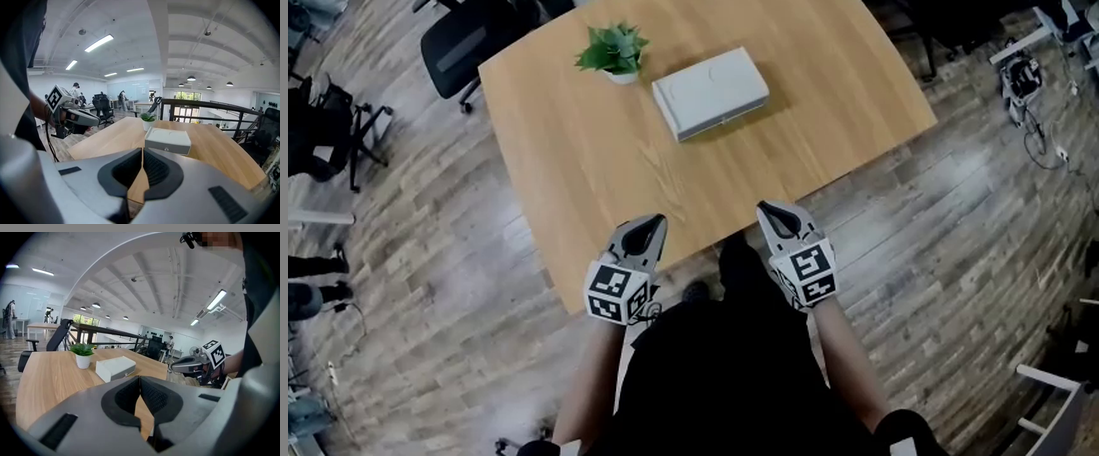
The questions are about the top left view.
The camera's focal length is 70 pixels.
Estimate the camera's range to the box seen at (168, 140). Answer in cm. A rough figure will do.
33 centimetres
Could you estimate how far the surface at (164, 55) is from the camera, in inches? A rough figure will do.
58 inches
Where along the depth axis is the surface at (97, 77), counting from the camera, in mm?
4990 millimetres
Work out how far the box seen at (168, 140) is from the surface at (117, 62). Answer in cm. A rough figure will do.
524 centimetres
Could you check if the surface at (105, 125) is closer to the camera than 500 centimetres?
Yep
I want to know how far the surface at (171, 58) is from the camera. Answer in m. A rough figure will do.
3.23 metres
